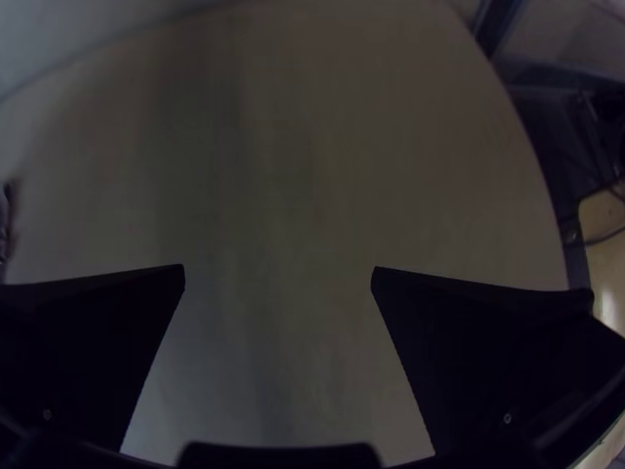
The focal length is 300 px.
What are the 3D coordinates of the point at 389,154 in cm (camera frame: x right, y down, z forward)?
(7.1, -7.2, 26.0)

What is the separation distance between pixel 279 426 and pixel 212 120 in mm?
292

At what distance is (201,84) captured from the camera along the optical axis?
28.0 centimetres

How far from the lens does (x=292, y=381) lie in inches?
8.72

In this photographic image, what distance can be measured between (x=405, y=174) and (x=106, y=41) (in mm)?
473

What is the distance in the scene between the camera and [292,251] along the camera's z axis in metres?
0.243

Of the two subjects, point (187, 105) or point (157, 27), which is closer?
point (187, 105)

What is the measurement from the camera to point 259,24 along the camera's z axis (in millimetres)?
300

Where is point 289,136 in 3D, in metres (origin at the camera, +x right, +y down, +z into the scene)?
(-0.020, -0.090, 0.264)

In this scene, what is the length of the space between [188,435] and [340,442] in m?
0.132

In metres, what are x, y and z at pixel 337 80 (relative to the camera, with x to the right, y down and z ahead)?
(0.029, -0.157, 0.278)

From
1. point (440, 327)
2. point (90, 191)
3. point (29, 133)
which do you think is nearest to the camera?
point (440, 327)

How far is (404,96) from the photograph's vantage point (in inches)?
10.77

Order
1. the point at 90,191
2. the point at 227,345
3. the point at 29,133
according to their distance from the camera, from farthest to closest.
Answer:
the point at 29,133 → the point at 90,191 → the point at 227,345

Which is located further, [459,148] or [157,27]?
[157,27]

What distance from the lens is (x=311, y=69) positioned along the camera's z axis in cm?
28.2

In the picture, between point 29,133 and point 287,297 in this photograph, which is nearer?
point 287,297

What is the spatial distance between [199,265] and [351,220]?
0.440 ft

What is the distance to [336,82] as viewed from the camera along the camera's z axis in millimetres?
277

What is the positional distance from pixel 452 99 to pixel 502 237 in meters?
0.153

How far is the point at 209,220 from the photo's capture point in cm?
24.8

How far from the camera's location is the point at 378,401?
218 mm

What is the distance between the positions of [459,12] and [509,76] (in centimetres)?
27.3
